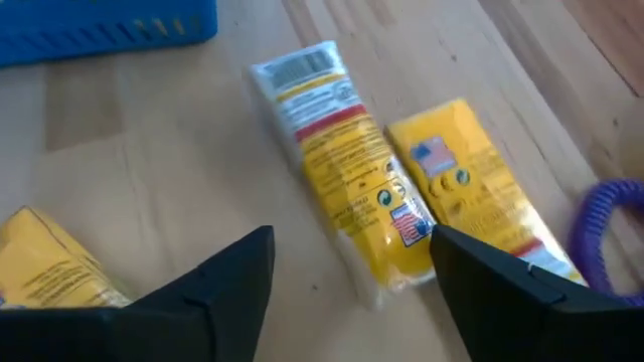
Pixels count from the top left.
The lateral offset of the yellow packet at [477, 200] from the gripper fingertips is 4.3 cm to the right.
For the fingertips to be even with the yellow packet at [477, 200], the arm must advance 1.1 cm.
